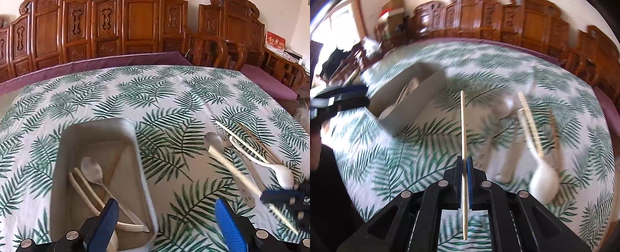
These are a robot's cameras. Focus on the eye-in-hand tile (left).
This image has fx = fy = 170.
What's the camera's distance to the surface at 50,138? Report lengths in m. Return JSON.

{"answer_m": 0.319}

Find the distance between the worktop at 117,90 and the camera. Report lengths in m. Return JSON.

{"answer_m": 0.482}

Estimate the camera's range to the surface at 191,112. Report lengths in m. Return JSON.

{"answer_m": 0.408}

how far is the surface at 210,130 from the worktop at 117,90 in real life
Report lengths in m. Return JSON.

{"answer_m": 0.280}

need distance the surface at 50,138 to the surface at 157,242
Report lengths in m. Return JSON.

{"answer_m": 0.294}

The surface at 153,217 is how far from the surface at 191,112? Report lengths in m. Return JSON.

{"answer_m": 0.289}

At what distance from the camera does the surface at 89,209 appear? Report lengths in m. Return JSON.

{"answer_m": 0.209}

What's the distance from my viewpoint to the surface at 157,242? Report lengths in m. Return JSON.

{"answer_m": 0.179}

